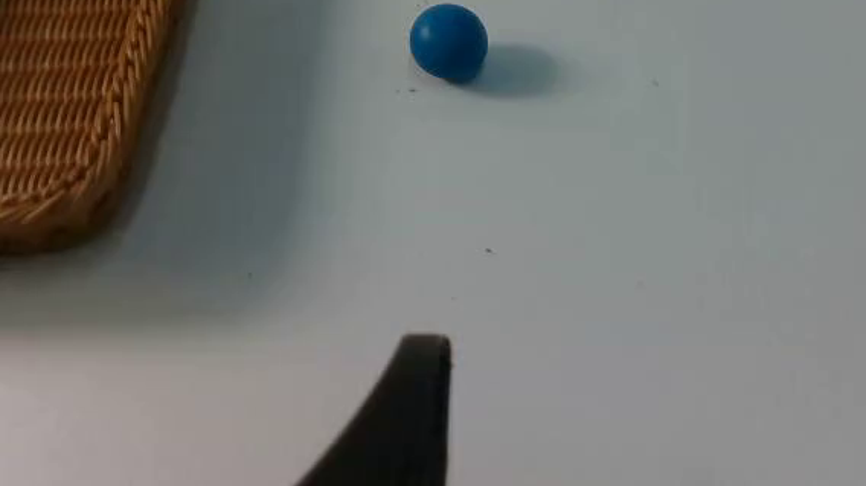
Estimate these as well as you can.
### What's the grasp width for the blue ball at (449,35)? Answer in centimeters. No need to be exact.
approx. 4 centimeters

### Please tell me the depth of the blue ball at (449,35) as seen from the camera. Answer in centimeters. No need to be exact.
approx. 50 centimeters

